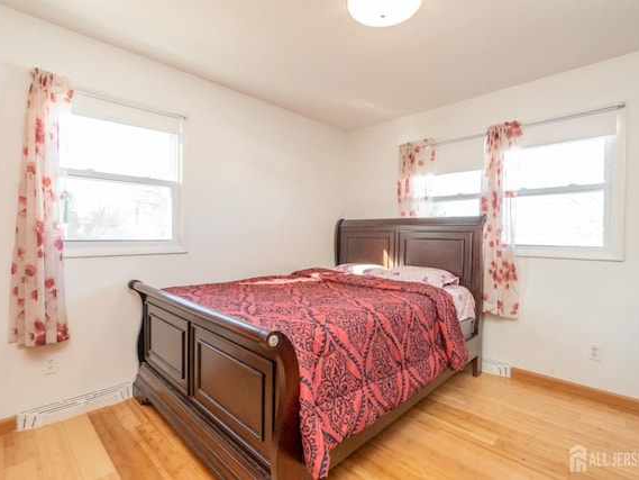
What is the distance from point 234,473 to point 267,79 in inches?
110

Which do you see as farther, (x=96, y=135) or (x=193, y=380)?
(x=96, y=135)

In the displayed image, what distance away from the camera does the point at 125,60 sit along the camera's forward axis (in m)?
2.45

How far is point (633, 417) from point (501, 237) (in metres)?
1.49

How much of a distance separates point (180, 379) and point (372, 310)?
1.23 metres

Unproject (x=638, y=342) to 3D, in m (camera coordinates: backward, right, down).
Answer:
(-2.25, 2.28, 0.73)

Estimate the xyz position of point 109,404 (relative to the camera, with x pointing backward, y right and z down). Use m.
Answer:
(-2.36, -1.49, 1.17)

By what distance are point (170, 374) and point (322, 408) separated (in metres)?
1.20

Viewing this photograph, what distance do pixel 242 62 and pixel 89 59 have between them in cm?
103

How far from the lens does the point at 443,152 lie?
10.8 ft

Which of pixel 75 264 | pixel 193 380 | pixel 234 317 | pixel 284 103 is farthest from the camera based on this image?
pixel 284 103

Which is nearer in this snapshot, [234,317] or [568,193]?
[234,317]

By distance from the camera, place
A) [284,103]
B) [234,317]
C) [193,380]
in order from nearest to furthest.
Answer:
[234,317] < [193,380] < [284,103]

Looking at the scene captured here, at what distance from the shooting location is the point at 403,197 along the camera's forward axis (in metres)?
3.49

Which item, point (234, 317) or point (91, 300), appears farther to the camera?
point (91, 300)

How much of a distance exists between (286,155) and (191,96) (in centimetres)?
110

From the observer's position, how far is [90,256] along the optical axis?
90.8 inches

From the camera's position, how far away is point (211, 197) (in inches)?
115

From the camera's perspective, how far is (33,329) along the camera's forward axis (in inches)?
79.5

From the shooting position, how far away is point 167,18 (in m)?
2.05

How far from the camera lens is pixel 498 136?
2.83m

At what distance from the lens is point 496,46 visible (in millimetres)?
2228

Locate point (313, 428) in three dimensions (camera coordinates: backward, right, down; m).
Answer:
(-1.33, -0.02, 0.77)
